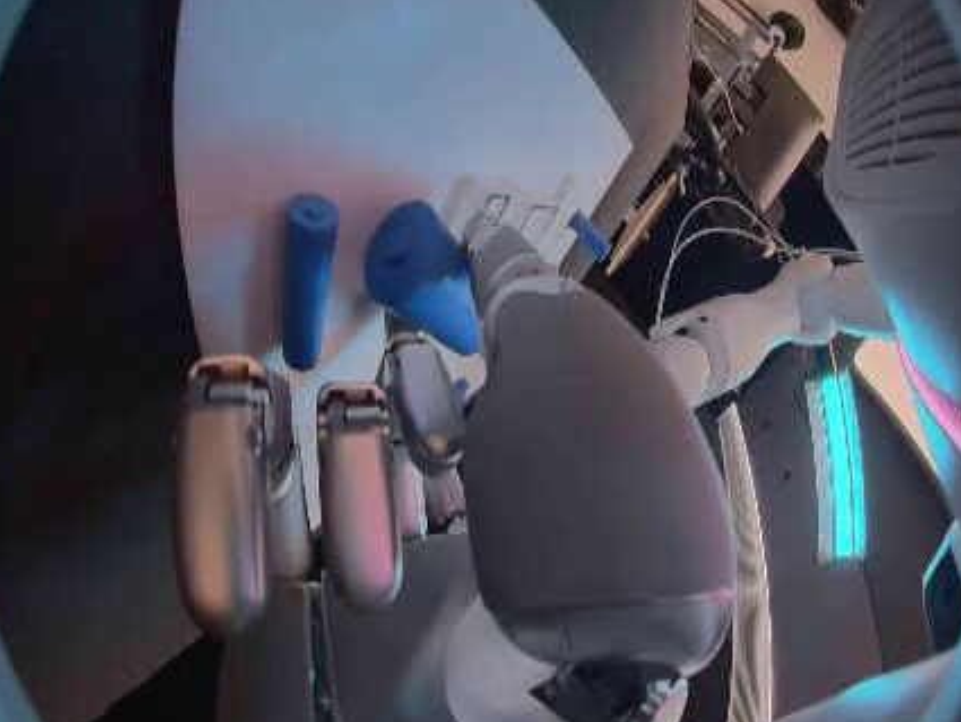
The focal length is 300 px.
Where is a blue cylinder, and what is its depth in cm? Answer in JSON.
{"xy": [313, 218], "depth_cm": 7.0}
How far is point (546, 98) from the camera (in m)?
0.127
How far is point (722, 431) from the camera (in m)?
2.616
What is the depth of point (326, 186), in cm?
7.9
